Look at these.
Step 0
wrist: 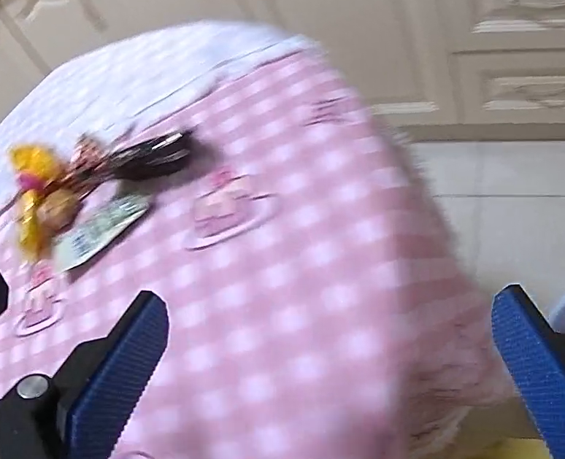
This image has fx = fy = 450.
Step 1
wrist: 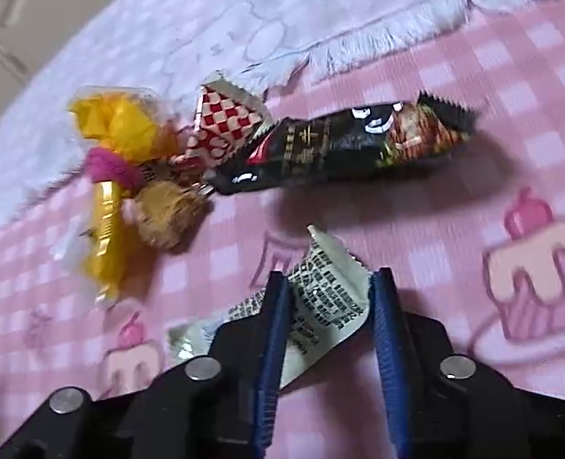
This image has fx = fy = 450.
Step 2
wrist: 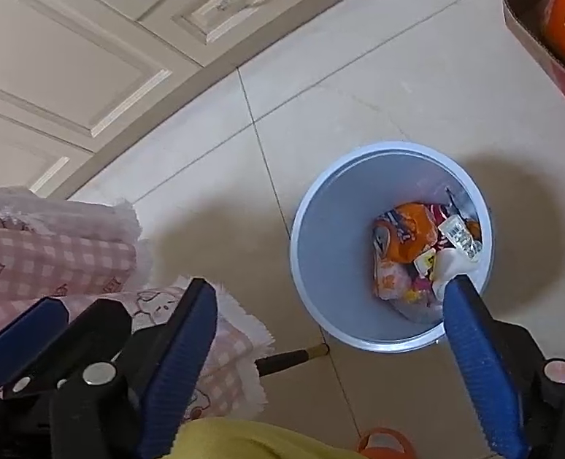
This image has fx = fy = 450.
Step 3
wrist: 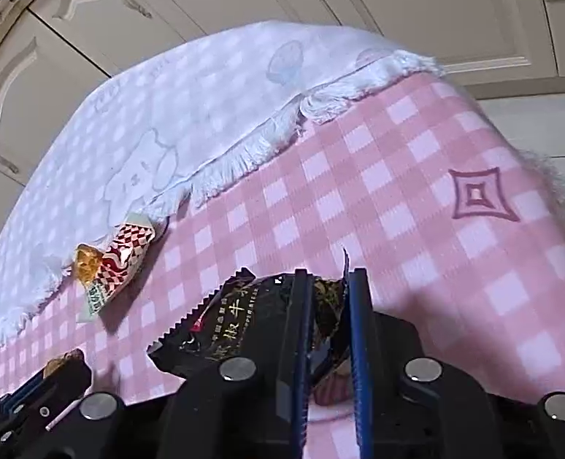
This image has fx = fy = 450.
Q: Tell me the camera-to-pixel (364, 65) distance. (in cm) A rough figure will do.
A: 21
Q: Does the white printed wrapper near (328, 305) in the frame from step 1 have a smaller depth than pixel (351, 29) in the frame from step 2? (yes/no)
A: yes
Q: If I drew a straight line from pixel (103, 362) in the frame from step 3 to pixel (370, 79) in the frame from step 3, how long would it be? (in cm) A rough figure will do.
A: 22
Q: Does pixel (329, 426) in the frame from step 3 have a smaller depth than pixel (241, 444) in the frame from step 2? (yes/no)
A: yes
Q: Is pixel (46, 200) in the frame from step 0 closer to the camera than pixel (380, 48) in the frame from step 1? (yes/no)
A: no
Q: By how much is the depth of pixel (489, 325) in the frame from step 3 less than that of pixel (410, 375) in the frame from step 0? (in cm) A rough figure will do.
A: 4
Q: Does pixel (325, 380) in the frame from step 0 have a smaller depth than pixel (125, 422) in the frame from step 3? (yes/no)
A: no
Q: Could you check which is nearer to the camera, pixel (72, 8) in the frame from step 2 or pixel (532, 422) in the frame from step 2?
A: pixel (532, 422) in the frame from step 2
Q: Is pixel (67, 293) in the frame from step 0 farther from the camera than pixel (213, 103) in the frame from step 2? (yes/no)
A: no
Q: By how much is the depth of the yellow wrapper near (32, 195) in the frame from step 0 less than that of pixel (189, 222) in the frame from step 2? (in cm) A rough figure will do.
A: 74
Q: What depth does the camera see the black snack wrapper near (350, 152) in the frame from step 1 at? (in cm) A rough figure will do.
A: 14
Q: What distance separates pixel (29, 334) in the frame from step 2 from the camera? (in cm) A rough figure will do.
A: 17
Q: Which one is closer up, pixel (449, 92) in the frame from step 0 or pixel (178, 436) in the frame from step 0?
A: pixel (178, 436) in the frame from step 0
